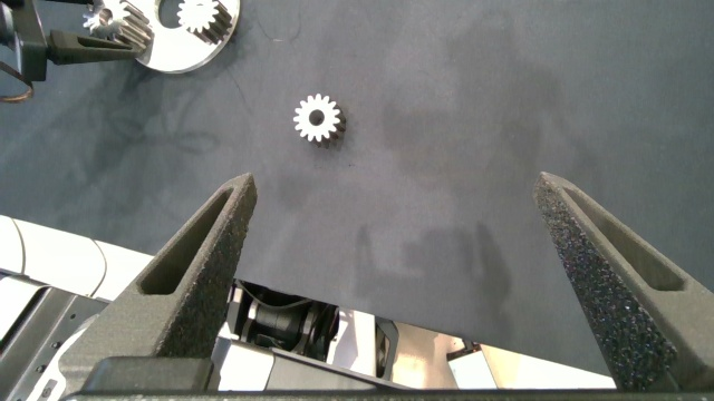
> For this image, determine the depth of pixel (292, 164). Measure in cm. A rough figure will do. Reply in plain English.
The estimated depth of pixel (292, 164) from the camera is 34 centimetres.
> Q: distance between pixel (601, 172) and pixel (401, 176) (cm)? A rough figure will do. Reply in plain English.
The segment joining pixel (601, 172) and pixel (401, 176) has a length of 16 centimetres.
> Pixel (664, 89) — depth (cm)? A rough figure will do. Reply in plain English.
The z-distance from the camera to pixel (664, 89) is 29 centimetres.
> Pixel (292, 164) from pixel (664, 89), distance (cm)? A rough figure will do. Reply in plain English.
From pixel (292, 164) to pixel (664, 89) it is 32 centimetres.
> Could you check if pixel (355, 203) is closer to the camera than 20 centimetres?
no
